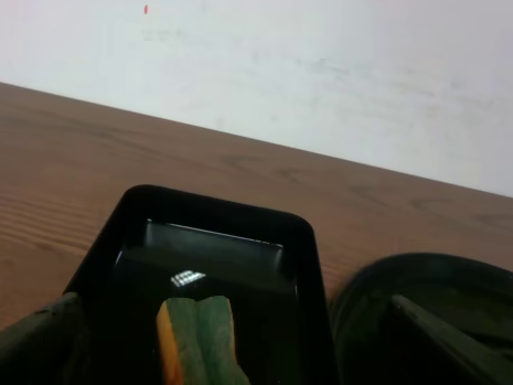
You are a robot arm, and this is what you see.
Operator: In this wrist-cam shot, is the small rectangular tray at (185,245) on the left or the right side of the fingers? Tell me briefly.
Robot: Left, judging by the image.
